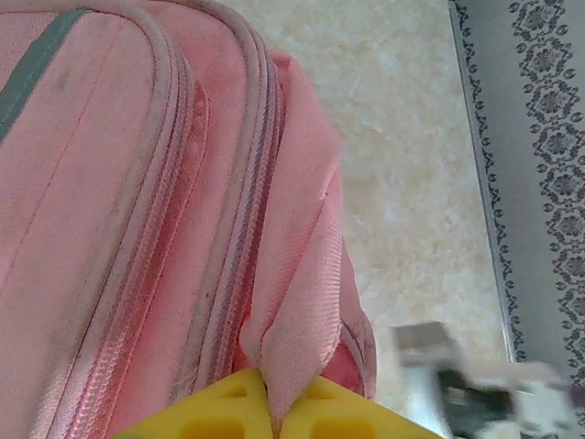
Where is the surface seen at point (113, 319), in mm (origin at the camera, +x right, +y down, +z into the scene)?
(-48, 27, 113)

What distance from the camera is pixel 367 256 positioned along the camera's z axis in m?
0.521

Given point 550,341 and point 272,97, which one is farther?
point 550,341

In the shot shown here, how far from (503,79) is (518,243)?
25.7 cm

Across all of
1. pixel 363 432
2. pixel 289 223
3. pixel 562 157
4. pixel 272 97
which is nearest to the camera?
pixel 363 432

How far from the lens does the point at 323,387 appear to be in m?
0.082

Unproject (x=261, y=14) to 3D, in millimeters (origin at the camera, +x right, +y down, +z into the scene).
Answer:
(-34, -221, 473)

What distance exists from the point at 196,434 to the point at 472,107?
2.272 feet

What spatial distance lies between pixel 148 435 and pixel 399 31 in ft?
2.021

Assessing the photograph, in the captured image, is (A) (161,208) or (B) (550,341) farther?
(B) (550,341)

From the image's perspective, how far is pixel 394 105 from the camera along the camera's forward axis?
568mm

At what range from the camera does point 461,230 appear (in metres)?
0.616

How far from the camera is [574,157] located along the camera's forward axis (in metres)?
0.619

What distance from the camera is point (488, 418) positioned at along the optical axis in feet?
0.519

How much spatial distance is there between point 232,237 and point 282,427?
2.23 inches

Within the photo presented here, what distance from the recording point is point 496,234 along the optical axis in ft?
2.328

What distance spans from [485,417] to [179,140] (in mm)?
146

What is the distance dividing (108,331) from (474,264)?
601 millimetres

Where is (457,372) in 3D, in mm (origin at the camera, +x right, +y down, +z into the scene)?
(61, 57, 160)

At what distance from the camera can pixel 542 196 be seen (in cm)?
66.2

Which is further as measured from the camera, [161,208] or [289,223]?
[161,208]

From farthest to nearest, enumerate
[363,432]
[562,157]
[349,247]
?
[562,157], [349,247], [363,432]

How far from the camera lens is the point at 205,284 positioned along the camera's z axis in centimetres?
11.2
